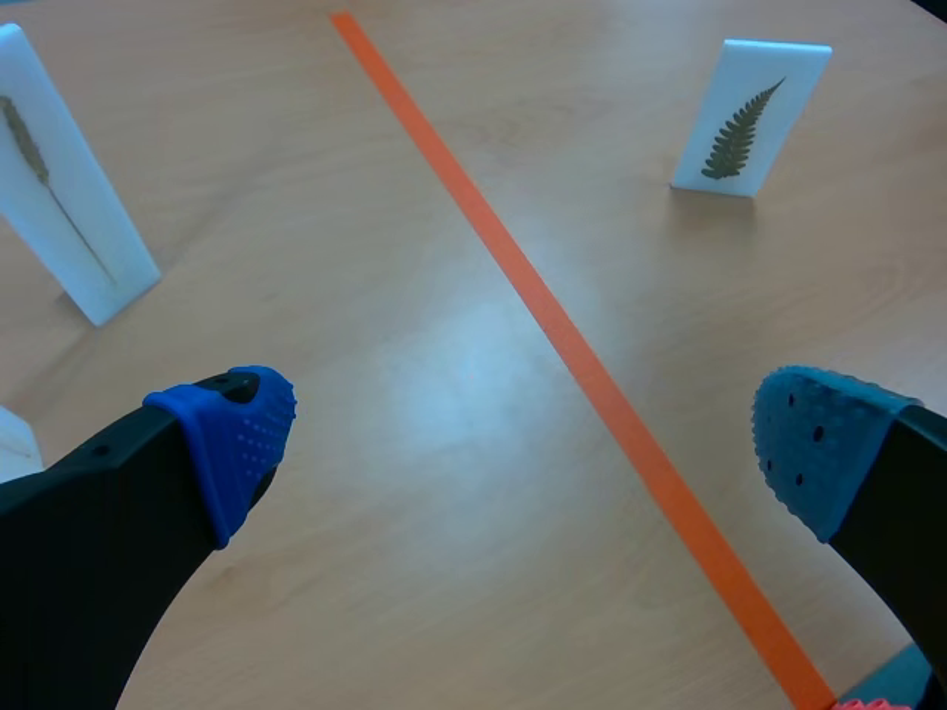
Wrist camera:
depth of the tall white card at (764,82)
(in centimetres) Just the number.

36.4

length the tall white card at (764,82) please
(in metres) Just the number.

0.103

